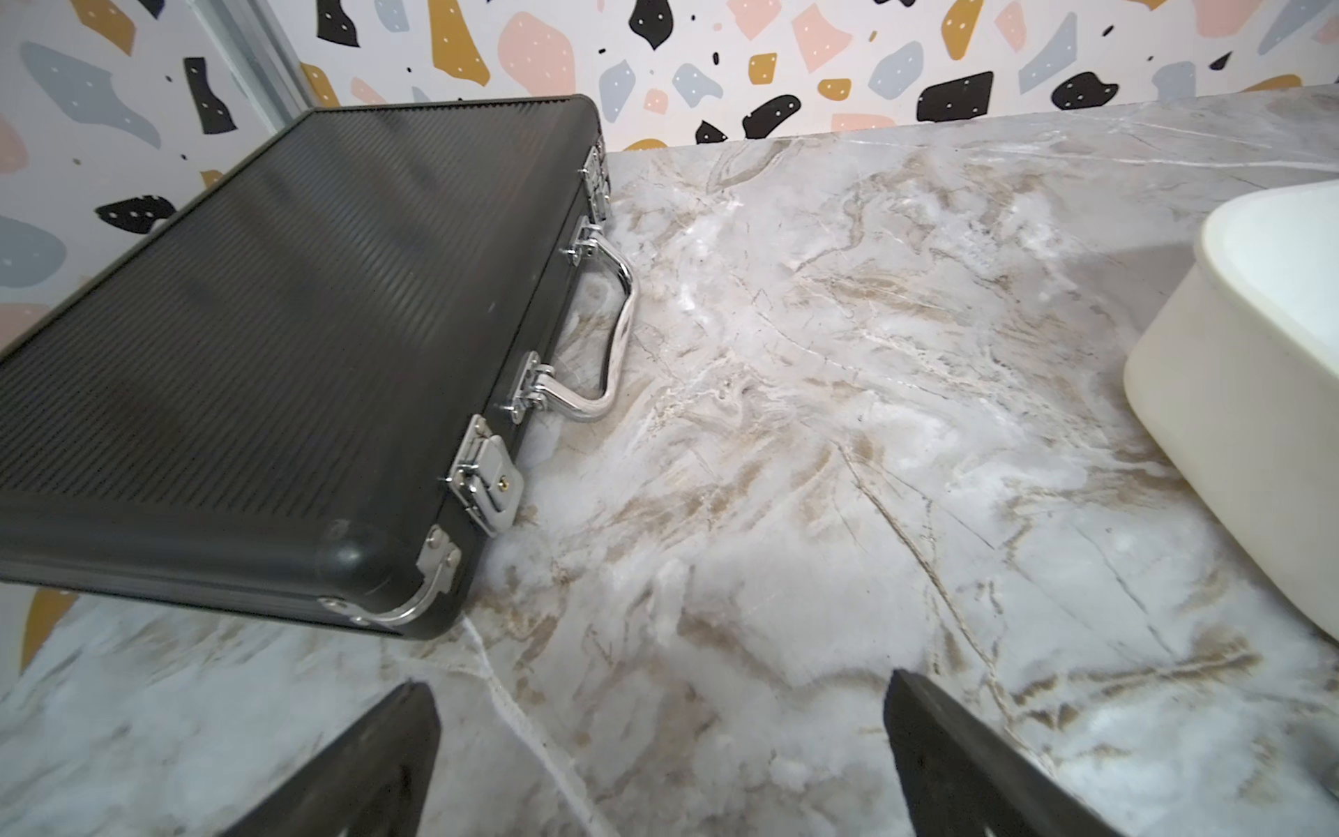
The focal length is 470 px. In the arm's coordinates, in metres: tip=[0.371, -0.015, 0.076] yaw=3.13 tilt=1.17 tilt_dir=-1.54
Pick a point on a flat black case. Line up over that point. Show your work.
Flat black case: pixel (274, 348)
Where the gripper would land: (680, 757)
Error right in the image ~ -0.148 m
Error up in the image ~ 0.117 m
Image right, in the arm's axes = (cos(yaw), sin(yaw)) = (cos(3.13), sin(3.13)) = (-1.000, 0.012)
Image up, in the arm's axes = (-sin(yaw), cos(yaw)) = (-0.012, -1.000)
Move = error right * image right + error up * image up = -0.148 * (-1.000, 0.012) + 0.117 * (-0.012, -1.000) = (0.147, -0.119) m
Target = tip + move = (0.371, -0.015) + (0.147, -0.119) = (0.518, -0.134) m
Length of the move = sqrt(0.147**2 + (-0.119)**2) = 0.189 m
Lined up before moving (within 0.02 m)? 0.189 >= 0.02, so no
